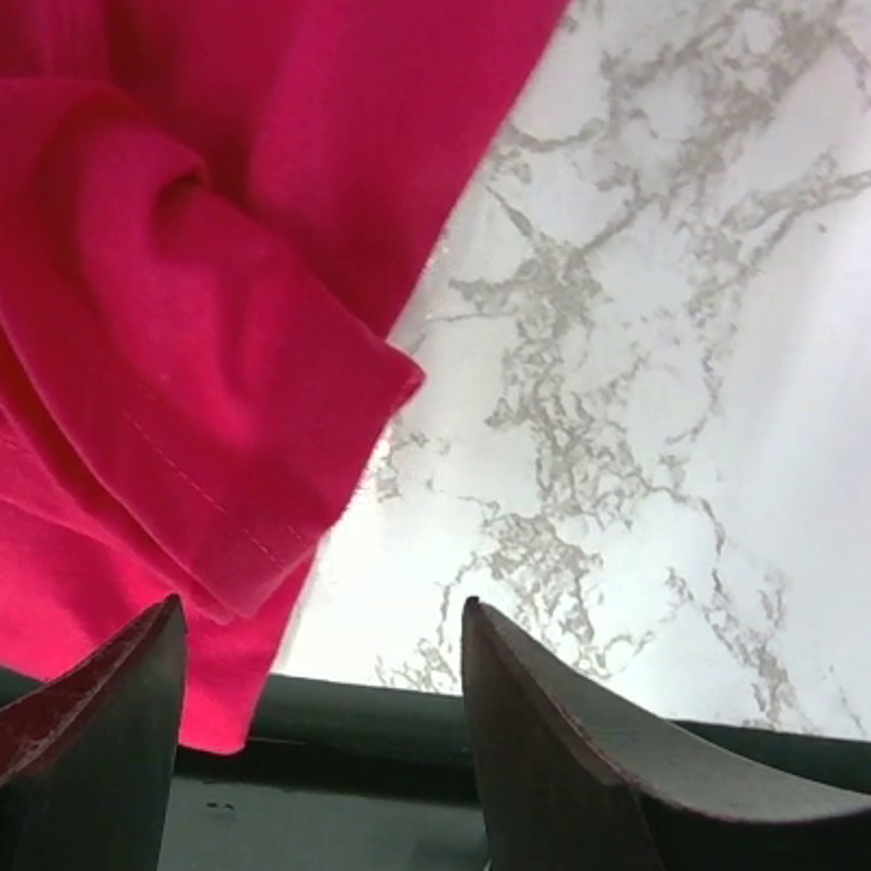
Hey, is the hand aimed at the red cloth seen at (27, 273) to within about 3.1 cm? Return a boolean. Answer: False
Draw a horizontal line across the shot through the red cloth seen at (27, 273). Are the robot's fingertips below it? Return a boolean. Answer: True
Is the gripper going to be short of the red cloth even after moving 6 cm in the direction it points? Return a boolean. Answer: False
